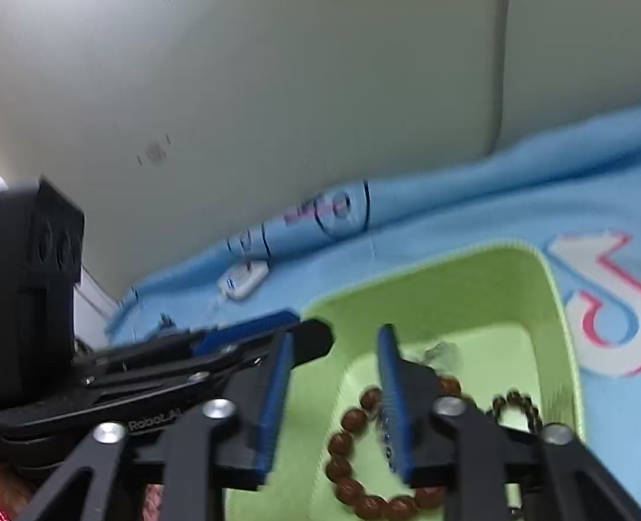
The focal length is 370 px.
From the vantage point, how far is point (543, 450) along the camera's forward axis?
0.198 feet

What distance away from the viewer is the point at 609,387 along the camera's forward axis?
13.0 centimetres

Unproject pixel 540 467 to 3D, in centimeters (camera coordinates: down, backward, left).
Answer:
(4.6, -5.9, -4.7)

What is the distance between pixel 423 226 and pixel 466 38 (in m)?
0.165

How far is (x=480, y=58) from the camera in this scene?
0.238 meters

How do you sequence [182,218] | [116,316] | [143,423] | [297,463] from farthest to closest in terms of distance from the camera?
[116,316], [182,218], [297,463], [143,423]

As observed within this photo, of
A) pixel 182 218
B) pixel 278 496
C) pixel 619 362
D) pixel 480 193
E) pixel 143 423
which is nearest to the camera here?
pixel 143 423

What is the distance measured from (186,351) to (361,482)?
0.120 m

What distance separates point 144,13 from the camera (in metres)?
0.284

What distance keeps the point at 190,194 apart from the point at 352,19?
313 mm

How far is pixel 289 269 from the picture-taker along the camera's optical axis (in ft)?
1.387

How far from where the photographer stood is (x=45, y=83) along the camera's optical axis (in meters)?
0.387

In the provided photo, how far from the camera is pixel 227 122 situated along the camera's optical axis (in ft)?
1.192

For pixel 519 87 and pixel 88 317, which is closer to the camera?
pixel 519 87

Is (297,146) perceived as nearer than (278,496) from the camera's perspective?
No

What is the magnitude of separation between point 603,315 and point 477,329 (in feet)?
0.264

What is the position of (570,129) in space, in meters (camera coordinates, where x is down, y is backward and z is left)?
(-0.099, -0.218, -0.191)

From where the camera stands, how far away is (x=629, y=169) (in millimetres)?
193

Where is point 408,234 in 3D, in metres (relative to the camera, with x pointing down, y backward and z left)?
(-0.023, -0.315, -0.078)

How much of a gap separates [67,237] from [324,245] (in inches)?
11.00

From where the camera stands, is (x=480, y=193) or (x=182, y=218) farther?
(x=182, y=218)

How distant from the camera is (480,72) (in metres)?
0.246

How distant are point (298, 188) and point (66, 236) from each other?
286 mm
